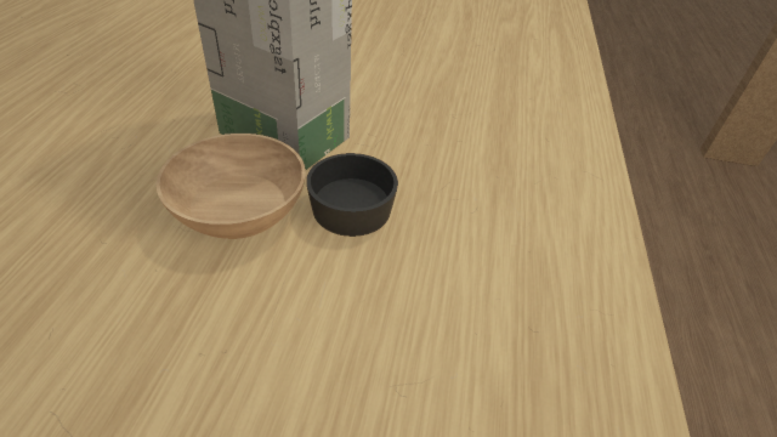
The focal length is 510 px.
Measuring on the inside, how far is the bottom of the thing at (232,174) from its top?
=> 2 cm.
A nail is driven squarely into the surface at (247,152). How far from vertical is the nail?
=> 63°.
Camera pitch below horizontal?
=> 43°.
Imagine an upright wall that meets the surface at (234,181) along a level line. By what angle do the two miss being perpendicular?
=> 2°.
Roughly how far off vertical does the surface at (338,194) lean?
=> 90°.
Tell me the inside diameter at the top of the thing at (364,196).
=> 5 cm.
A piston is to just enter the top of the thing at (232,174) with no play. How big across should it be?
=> 8 cm.
